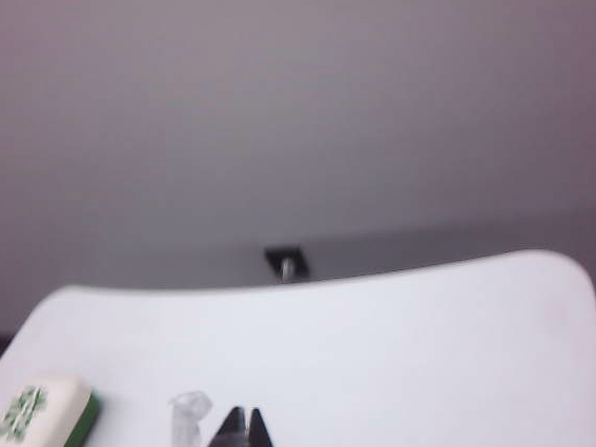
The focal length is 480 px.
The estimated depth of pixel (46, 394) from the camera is 49cm.
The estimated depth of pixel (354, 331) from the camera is 50cm.
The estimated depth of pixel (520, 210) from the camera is 84cm.
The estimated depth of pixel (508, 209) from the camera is 84cm.
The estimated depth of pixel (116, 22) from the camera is 75cm.
